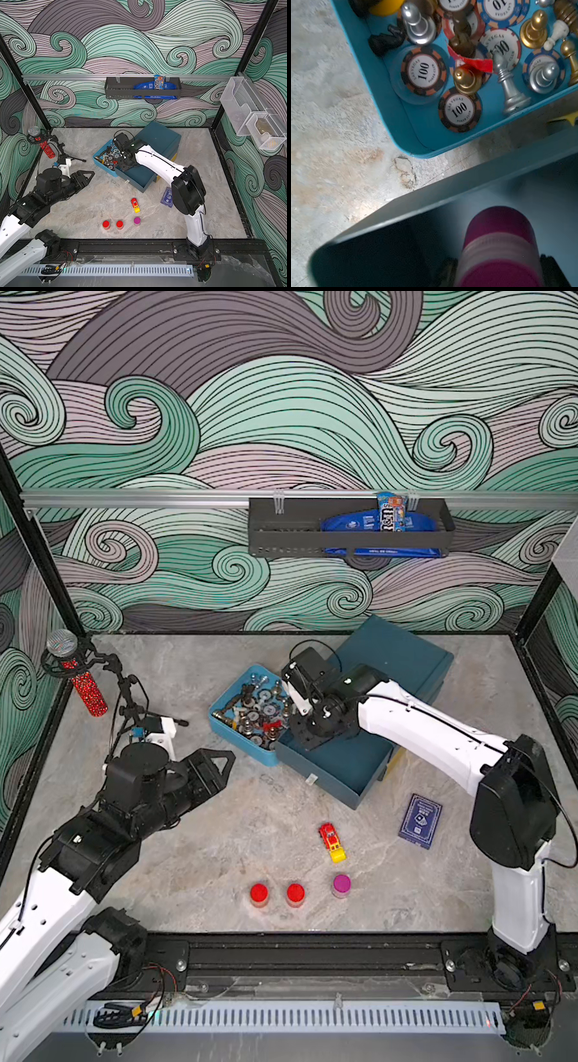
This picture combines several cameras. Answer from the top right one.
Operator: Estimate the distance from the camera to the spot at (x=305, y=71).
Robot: Approximately 23.9 centimetres
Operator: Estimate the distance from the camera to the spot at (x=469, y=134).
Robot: Approximately 20.8 centimetres
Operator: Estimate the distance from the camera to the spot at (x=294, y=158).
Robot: Approximately 24.8 centimetres
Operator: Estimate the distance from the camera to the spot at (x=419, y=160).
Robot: Approximately 22.3 centimetres
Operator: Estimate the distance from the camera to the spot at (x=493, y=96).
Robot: Approximately 20.1 centimetres
